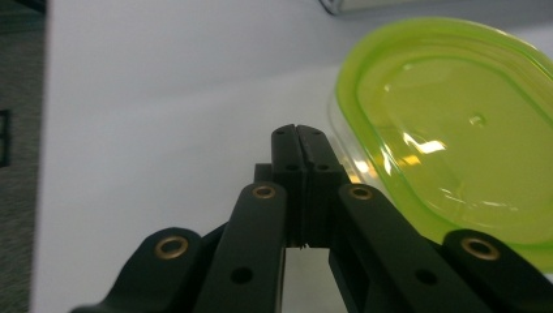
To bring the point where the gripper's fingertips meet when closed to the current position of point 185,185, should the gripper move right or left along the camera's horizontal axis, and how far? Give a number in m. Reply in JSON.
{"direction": "left", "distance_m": 0.053}

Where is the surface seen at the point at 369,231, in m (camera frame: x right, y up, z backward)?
(0.021, -0.017, -0.061)

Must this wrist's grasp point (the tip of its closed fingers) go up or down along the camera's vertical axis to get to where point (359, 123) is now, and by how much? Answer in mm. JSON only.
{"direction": "up", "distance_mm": 25}

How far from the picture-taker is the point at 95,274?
0.365 ft

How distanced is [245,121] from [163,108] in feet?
0.146

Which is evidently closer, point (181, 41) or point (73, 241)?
point (73, 241)

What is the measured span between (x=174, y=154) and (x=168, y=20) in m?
0.098

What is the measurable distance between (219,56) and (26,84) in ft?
3.029

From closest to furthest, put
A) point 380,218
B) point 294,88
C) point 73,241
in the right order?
point 380,218
point 73,241
point 294,88

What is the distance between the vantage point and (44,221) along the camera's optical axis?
0.387 ft

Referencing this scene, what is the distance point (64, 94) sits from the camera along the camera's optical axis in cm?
14.7

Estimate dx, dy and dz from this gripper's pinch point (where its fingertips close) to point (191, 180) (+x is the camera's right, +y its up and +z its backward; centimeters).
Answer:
(-5.1, -0.5, -2.2)

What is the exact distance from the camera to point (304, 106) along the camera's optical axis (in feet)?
0.540

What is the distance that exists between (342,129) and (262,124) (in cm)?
4.6

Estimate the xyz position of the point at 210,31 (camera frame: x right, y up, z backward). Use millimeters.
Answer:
(-42, 80, -182)

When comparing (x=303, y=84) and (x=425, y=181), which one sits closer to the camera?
(x=425, y=181)

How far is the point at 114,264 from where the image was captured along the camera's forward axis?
114 millimetres

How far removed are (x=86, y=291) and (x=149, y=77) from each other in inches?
4.31

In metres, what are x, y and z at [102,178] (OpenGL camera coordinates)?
(-0.080, -0.010, -0.130)

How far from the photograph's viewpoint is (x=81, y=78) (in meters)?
0.152

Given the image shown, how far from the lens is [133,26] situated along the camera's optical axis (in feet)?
0.572

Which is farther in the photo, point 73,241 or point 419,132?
point 419,132

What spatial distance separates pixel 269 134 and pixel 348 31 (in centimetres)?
10.6

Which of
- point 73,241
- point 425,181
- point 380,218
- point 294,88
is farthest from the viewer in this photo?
point 294,88

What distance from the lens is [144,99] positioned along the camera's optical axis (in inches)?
5.99

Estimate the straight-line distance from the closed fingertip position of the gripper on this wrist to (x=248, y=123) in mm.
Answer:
54

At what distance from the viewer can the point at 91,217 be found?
12.1cm
